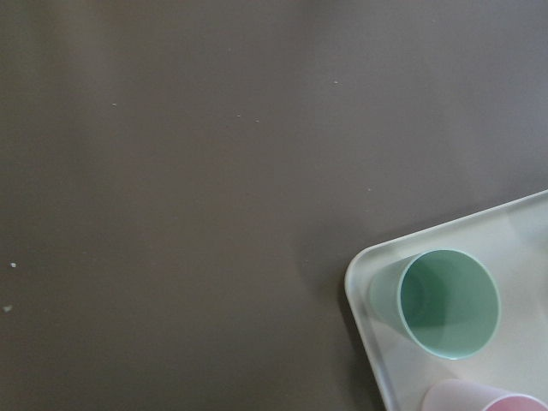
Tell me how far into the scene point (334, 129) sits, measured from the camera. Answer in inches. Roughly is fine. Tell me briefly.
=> From the lens, point (334, 129) is about 15 inches away.
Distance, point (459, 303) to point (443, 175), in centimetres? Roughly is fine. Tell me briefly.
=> The straight-line distance between point (459, 303) and point (443, 175) is 13 centimetres.
